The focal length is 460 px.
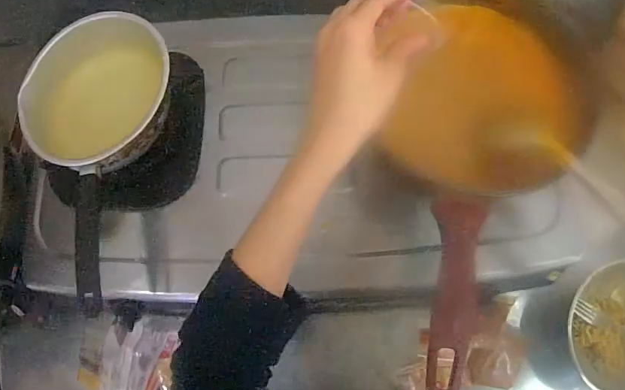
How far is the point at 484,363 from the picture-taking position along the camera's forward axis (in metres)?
0.55

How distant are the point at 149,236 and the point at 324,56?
332 millimetres

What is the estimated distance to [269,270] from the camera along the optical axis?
328 mm

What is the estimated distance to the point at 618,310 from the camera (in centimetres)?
54.4

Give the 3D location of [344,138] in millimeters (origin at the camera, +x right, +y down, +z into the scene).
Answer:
(21, -37, 303)

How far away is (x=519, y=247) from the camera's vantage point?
0.52 m

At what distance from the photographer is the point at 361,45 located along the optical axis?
292 millimetres

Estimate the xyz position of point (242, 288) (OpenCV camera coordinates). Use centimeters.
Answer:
(-5.4, 7.2, 34.6)

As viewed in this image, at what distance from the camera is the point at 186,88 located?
56.4 cm

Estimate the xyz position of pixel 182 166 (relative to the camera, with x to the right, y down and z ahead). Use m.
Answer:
(-0.154, -0.029, 0.532)

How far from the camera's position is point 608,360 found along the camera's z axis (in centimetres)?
52.5

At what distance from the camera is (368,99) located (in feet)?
0.97

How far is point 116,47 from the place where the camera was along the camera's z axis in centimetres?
54.3
